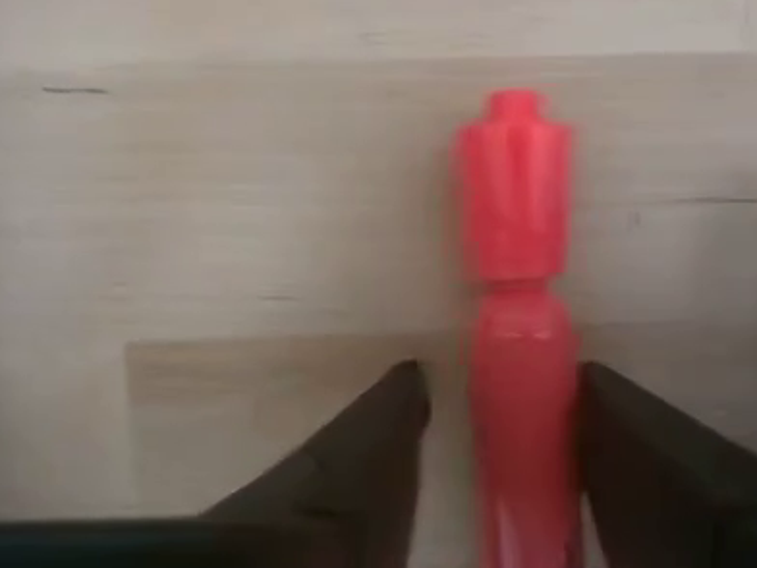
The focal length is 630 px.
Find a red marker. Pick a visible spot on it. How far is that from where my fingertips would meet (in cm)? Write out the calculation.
Where the fingertips would meet: at (502, 390), depth: about 10.9 cm
Red marker: at (520, 340), depth: about 8.9 cm
Forward = object depth - fingertip depth = 8.9 - 10.9 = -2.0 cm
Right of the fingertips: about 0.1 cm
Down from the fingertips: about -1.0 cm
Distance = sqrt(forward^2 + right^2 + down^2) = sqrt((-2.0)^2 + 0.1^2 + (-1.0)^2) = 2.2 cm
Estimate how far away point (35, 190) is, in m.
0.098
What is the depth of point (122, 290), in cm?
10.0
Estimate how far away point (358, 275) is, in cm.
10.3
